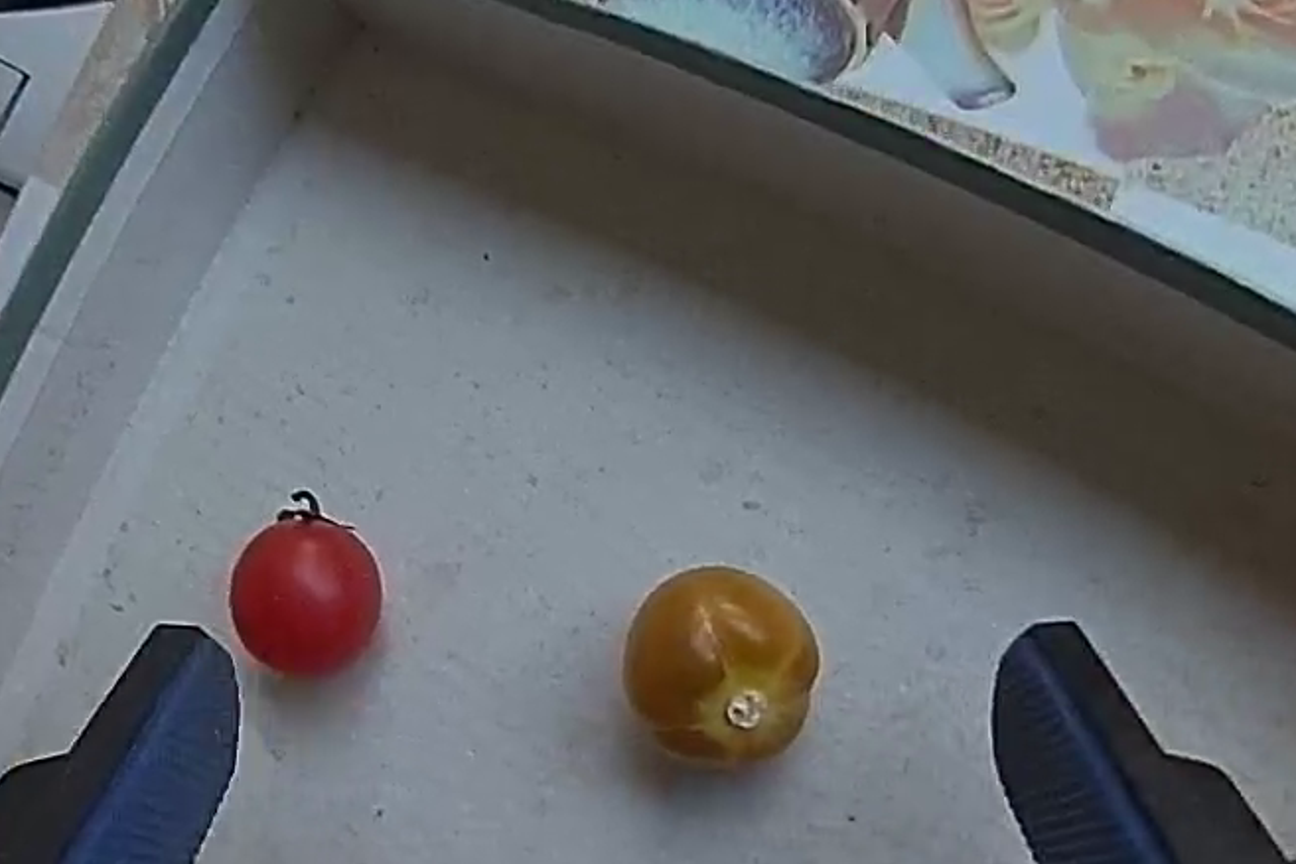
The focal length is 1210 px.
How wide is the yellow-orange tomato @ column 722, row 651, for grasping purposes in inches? 0.9
